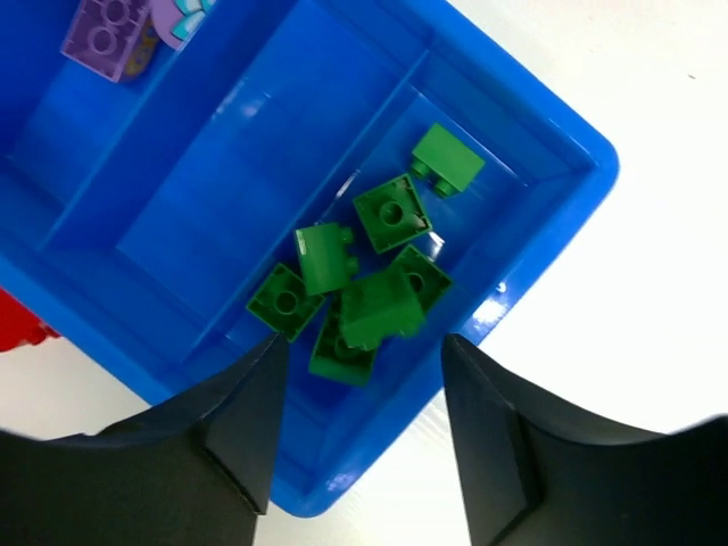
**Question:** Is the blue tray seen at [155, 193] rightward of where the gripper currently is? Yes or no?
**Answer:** no

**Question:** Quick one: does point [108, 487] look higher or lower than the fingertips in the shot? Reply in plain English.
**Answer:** Point [108, 487] is lower in the shot.

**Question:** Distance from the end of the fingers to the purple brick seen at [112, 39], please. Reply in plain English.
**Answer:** The gap is 21 cm.

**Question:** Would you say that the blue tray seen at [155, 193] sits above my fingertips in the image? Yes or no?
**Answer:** Yes.

